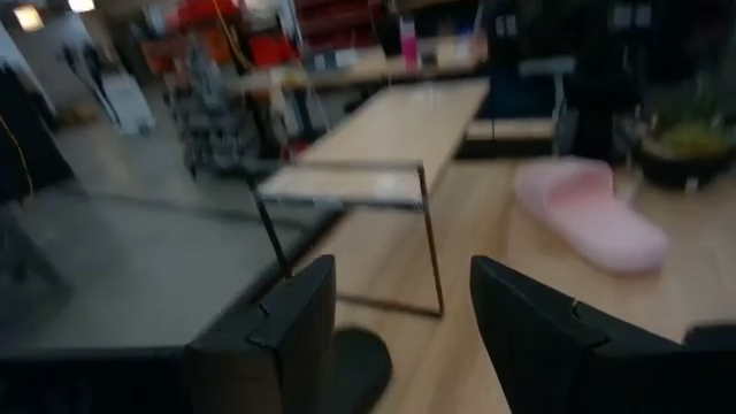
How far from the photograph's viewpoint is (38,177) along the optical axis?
3.762 metres

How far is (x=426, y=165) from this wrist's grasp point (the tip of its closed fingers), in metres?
0.304

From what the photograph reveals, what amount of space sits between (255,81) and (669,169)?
2.652 m

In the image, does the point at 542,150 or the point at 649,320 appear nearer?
the point at 649,320

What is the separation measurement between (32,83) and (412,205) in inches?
214.44

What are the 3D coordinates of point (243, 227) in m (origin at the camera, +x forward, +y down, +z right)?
(2.533, 0.113, -0.868)

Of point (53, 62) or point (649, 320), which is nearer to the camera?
point (649, 320)

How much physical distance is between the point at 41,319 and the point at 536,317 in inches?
109.73

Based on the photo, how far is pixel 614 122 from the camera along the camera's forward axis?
592mm

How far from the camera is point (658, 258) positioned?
401mm

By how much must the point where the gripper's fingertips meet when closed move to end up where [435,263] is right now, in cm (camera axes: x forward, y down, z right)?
(26.4, 3.4, 5.5)

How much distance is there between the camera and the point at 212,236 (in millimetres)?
2506

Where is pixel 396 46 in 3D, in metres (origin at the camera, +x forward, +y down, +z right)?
(2.200, -0.973, 0.151)

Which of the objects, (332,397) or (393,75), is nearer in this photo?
(332,397)

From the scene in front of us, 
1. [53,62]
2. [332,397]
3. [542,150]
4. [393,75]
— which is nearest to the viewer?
[332,397]

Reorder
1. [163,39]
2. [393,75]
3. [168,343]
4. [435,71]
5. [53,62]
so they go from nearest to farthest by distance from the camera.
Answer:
[168,343] → [435,71] → [393,75] → [163,39] → [53,62]

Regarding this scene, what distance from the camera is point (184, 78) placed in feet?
9.747

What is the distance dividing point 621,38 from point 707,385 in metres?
0.518

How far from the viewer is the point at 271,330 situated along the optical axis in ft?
0.207

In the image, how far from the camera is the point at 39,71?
160.63 inches

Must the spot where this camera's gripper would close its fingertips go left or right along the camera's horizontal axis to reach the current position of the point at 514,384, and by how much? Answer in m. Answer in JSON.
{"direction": "right", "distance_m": 0.022}

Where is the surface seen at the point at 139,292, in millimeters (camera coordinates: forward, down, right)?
(2098, 467, -1313)

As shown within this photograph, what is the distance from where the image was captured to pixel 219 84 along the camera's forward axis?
2.784 m

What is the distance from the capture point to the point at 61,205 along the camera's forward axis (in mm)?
3605

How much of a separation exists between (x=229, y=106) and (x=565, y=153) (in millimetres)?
2825

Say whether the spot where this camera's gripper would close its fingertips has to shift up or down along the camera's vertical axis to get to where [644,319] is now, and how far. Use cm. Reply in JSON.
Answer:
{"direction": "down", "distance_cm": 8.4}

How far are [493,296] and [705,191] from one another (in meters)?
0.586
